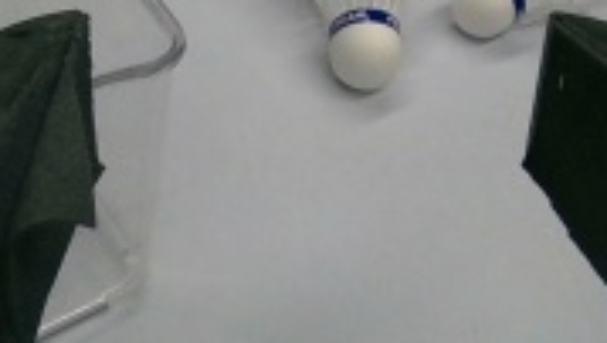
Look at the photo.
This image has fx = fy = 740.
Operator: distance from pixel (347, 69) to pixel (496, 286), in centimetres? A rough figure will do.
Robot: 9 centimetres.
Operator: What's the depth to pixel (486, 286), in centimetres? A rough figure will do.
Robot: 22 centimetres.
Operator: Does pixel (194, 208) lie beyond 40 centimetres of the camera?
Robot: Nope.
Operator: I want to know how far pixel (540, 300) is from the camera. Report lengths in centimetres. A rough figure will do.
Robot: 22 centimetres.
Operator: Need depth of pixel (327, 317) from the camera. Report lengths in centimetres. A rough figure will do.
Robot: 20 centimetres.
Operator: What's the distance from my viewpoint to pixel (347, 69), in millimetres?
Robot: 253 millimetres.
